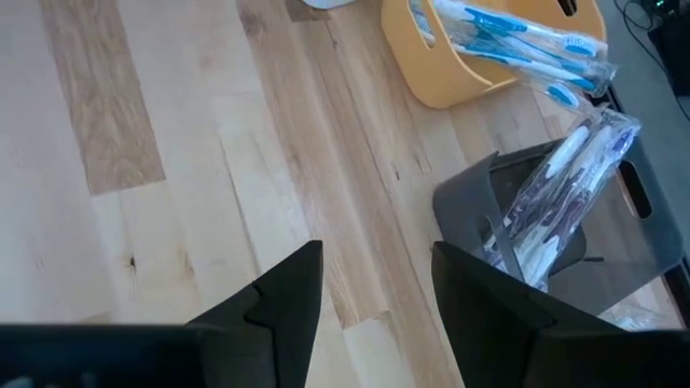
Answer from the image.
For the point at (x=416, y=112) versus the table near (x=376, y=253), closer to the camera is the table near (x=376, y=253).
The point at (x=596, y=26) appears at a camera distance of 0.340 m.
Along the camera's viewing axis, the point at (x=612, y=28) is 2.129 m out.
From where the picture was taken, the point at (x=121, y=264) is about 0.226 m away.
As far as I can tell, the point at (x=509, y=165) is 0.354 m from the camera.
The 3D distance between the point at (x=416, y=112) and the table near (x=376, y=253) comes to 0.144 m.
The range from the camera to the point at (x=303, y=182) is 0.283 m.
